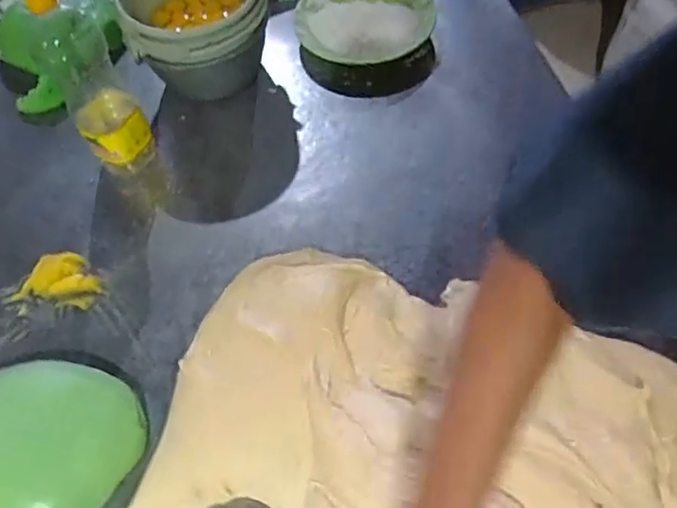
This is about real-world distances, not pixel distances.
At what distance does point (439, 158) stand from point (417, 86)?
13.1 centimetres

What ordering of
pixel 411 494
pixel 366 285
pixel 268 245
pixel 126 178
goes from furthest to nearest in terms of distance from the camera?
pixel 126 178 > pixel 268 245 > pixel 366 285 > pixel 411 494

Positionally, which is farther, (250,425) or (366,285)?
(366,285)

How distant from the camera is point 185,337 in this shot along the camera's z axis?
651mm

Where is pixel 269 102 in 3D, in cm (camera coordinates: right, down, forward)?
(-10.3, -22.6, 84.4)

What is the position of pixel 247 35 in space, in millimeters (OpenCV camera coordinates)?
(-117, -283, 729)

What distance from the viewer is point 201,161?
2.696 feet

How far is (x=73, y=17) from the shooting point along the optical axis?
0.62m

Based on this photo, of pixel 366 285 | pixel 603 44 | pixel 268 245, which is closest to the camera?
pixel 366 285

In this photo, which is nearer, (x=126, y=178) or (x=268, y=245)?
(x=268, y=245)

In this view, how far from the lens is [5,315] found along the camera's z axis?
67.0 cm

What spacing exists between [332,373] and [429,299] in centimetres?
16.9

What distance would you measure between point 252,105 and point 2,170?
358 millimetres

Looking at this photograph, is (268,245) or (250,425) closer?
(250,425)

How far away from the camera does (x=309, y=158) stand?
776 mm

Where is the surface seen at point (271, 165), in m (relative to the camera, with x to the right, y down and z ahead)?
(-0.100, -0.133, 0.848)

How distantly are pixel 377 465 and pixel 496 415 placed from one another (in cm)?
12.8

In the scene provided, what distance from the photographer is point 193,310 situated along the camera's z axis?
2.185ft

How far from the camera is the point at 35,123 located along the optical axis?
2.724 feet

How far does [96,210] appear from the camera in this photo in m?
0.75

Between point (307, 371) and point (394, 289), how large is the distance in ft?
0.47

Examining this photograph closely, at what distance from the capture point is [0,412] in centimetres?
54.4

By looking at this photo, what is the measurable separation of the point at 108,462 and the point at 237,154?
453 mm
